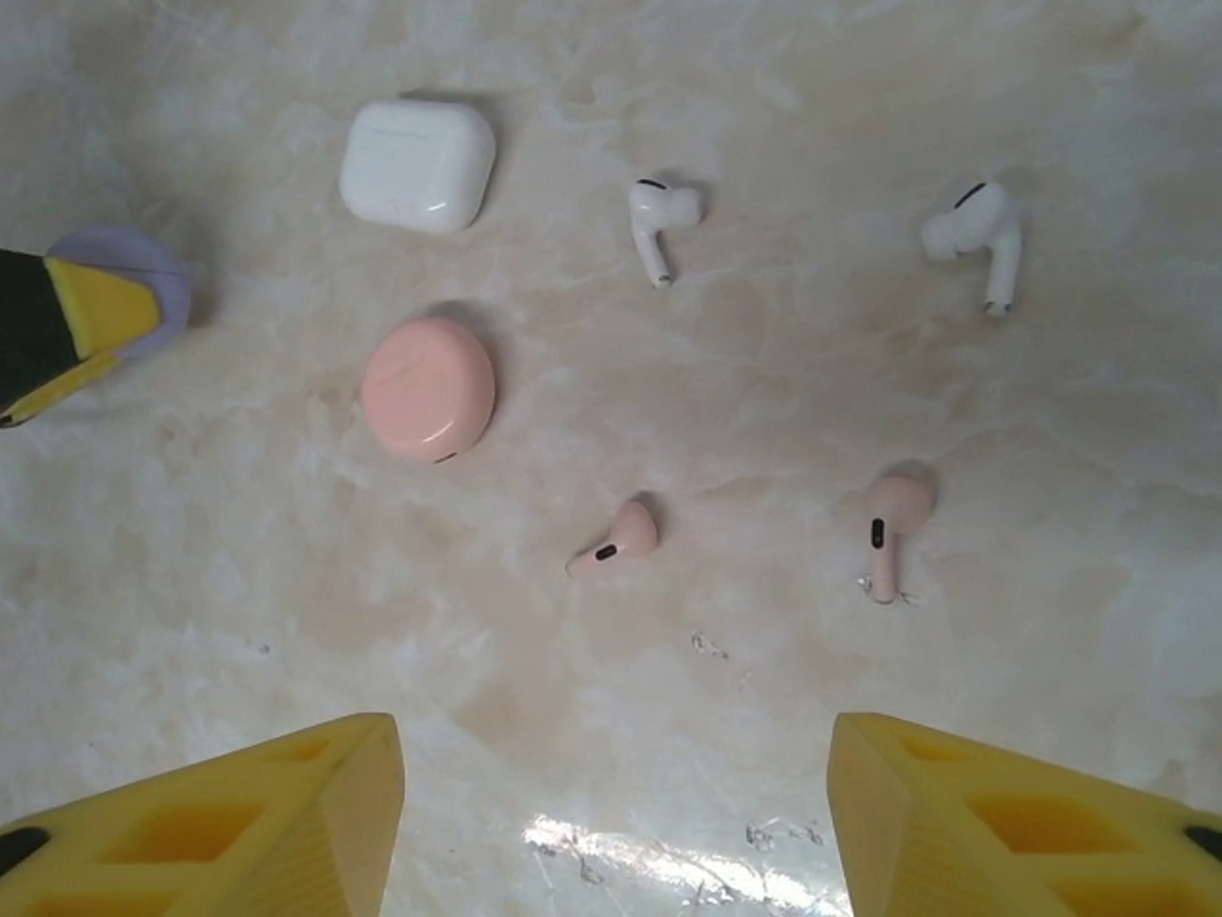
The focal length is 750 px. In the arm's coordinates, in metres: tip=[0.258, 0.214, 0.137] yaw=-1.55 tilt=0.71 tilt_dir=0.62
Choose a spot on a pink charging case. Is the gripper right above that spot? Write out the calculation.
Pink charging case: pixel (432, 390)
Spot straight below the gripper: (813, 641)
Offset right in the image: about -0.114 m
Offset up in the image: about 0.076 m
Image right, in the arm's axes = (cos(yaw), sin(yaw)) = (cos(-1.55), sin(-1.55)) = (0.021, -1.000)
Image up, in the arm's axes = (-sin(yaw), cos(yaw)) = (1.000, 0.021)
Move = offset right * image right + offset up * image up = -0.114 * (0.021, -1.000) + 0.076 * (1.000, 0.021) = (0.074, 0.116) m
Goal = tip + move = (0.258, 0.214) + (0.074, 0.116) = (0.332, 0.330) m
Length of the move = sqrt(0.074^2 + 0.116^2) = 0.138 m
Lined up (within 0.02 m)? 0.138 >= 0.02, so no
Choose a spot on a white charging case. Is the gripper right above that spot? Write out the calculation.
White charging case: pixel (417, 163)
Spot straight below the gripper: (813, 641)
Offset right in the image: about -0.122 m
Offset up in the image: about 0.156 m
Image right, in the arm's axes = (cos(yaw), sin(yaw)) = (cos(-1.55), sin(-1.55)) = (0.021, -1.000)
Image up, in the arm's axes = (-sin(yaw), cos(yaw)) = (1.000, 0.021)
Move = offset right * image right + offset up * image up = -0.122 * (0.021, -1.000) + 0.156 * (1.000, 0.021) = (0.153, 0.125) m
Goal = tip + move = (0.258, 0.214) + (0.153, 0.125) = (0.411, 0.339) m
Length of the move = sqrt(0.153^2 + 0.125^2) = 0.198 m
Lined up (within 0.02 m)? 0.198 >= 0.02, so no
